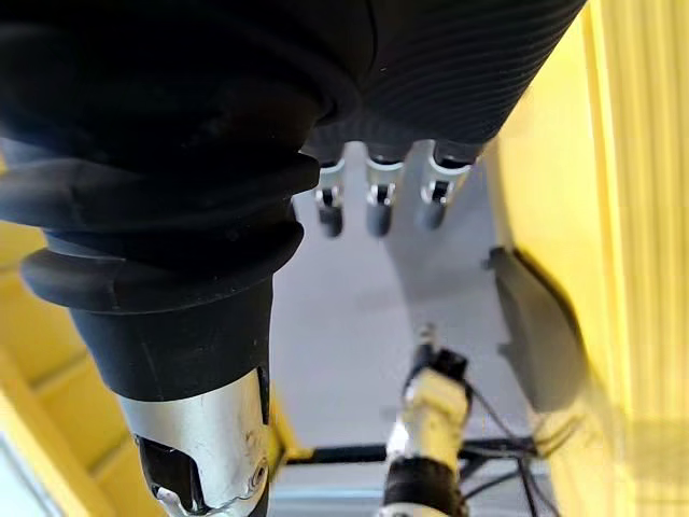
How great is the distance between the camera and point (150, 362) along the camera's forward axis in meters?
0.07

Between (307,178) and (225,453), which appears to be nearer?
(307,178)

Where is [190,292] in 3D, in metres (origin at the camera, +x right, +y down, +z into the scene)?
(-0.027, 0.004, 0.060)

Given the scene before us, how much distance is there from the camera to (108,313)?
63 mm

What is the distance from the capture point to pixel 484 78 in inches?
2.73

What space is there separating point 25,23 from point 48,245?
1.45 inches

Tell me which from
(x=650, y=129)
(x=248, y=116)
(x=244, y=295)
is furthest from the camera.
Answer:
(x=650, y=129)

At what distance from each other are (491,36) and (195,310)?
0.258 feet

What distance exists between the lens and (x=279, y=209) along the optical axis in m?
0.07

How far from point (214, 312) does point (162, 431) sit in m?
0.04

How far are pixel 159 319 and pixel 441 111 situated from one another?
0.08 meters

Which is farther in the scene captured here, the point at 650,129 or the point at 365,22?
the point at 650,129

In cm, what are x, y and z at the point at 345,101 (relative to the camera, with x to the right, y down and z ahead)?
(0.2, -3.5, 6.7)

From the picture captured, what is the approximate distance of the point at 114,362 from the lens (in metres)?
0.07

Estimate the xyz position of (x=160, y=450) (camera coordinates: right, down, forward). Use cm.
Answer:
(-4.8, 4.9, 8.9)

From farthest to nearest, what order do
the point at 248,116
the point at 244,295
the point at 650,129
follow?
the point at 650,129 → the point at 244,295 → the point at 248,116

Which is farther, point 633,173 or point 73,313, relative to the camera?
point 633,173

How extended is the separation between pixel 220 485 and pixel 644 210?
309 mm

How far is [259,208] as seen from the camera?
0.06 m

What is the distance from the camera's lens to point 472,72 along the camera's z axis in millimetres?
68

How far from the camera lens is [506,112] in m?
0.08

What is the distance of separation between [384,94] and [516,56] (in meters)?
0.03

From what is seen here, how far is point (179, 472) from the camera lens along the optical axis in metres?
0.09
